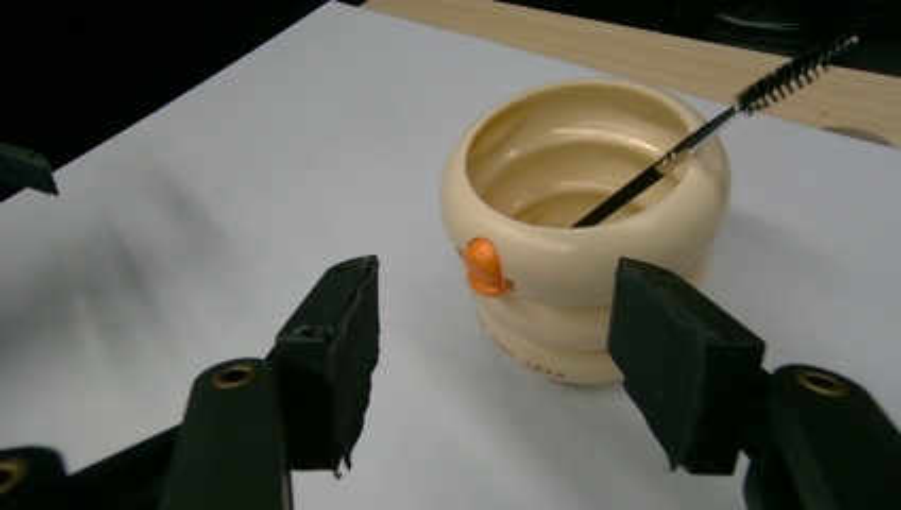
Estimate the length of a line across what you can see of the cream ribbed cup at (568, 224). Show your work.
Physical span ~ 12.0 cm
Opposite edges: (484, 326), (672, 99)
Span in the image = sqrt((672 - 484)**2 + (326 - 99)**2) = 295 px
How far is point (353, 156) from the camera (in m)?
0.362
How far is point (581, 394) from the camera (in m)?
0.207
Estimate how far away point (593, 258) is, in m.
0.143
